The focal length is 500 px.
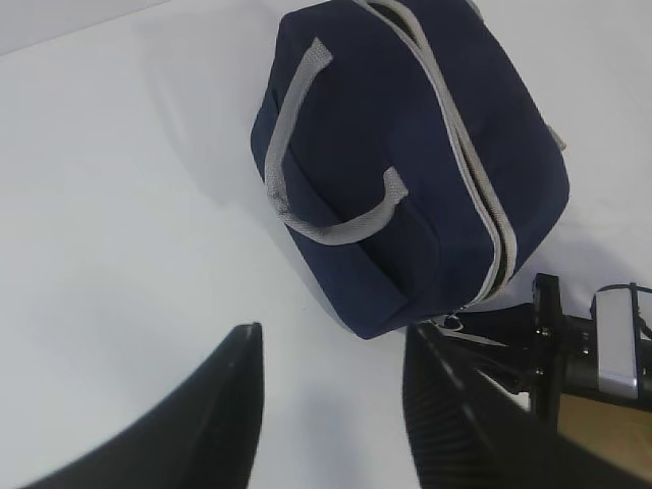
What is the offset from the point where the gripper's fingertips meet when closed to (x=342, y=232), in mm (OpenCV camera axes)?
(10, -32, 253)

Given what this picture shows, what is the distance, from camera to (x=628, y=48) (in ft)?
2.238

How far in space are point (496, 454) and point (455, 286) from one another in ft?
0.957

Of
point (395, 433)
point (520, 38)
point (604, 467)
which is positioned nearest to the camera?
point (604, 467)

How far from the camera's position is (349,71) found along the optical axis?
0.334 metres

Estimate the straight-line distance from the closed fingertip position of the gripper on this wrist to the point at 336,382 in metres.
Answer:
0.366

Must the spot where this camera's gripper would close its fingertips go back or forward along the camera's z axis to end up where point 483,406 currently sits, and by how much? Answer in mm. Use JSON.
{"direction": "back", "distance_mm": 39}

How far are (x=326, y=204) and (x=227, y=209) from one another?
15.2cm

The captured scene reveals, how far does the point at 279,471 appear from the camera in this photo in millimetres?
437

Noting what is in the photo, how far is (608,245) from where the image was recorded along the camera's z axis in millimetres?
570

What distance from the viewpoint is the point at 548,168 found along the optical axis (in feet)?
1.174

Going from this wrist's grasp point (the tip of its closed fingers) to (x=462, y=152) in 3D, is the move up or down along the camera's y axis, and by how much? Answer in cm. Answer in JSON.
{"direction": "up", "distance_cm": 8.8}

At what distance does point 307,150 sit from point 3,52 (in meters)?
0.373

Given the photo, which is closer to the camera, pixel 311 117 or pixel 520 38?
pixel 311 117

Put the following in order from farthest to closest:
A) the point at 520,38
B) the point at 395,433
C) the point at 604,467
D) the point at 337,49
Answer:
the point at 520,38
the point at 395,433
the point at 337,49
the point at 604,467

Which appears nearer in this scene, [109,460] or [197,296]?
[109,460]

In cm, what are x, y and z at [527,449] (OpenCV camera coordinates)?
(2.8, 3.0, 6.9)

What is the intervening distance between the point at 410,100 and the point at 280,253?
22.9 cm

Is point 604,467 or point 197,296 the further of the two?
point 197,296

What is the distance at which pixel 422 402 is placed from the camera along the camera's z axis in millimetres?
102

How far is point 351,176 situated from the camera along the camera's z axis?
0.361m

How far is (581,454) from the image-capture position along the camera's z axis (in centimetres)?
6.9

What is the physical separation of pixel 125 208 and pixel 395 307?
28.1 centimetres

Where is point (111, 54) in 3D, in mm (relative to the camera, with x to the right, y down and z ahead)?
(-233, -189, 550)

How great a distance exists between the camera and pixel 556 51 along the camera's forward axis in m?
0.658

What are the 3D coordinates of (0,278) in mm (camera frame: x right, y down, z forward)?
(-291, 45, 453)

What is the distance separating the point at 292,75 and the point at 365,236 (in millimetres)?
127
